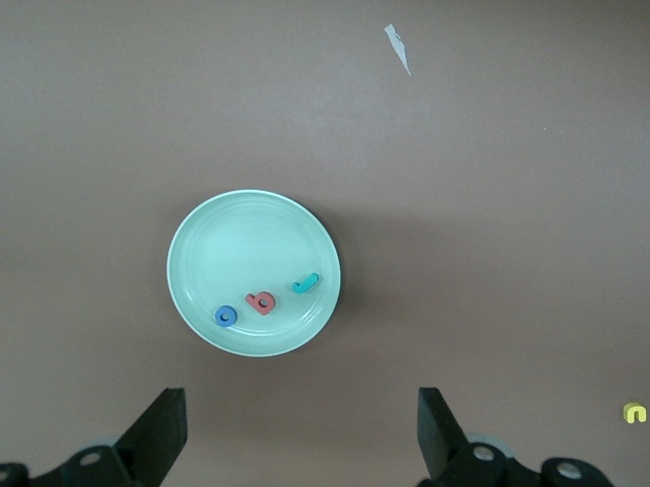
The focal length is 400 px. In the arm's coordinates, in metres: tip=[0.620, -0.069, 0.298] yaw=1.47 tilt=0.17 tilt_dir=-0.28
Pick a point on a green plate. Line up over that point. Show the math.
Green plate: at (247, 242)
Where the gripper would land: (325, 240)
Offset right in the image ≈ -0.092 m
Offset up in the image ≈ -0.006 m
Image right, in the arm's axes = (cos(yaw), sin(yaw)) = (cos(1.47), sin(1.47)) = (0.101, 0.995)
Image up, in the arm's axes = (-sin(yaw), cos(yaw)) = (-0.995, 0.101)
Move = offset right × image right + offset up × image up = -0.092 × (0.101, 0.995) + (-0.006) × (-0.995, 0.101) = (-0.003, -0.092) m
New position = tip + move = (0.620, -0.069) + (-0.003, -0.092) = (0.617, -0.161) m
Distance to move = √((-0.003)² + (-0.092)²) = 0.092 m
Lined up before the move (within 0.02 m)? 0.092 ≥ 0.02, so no
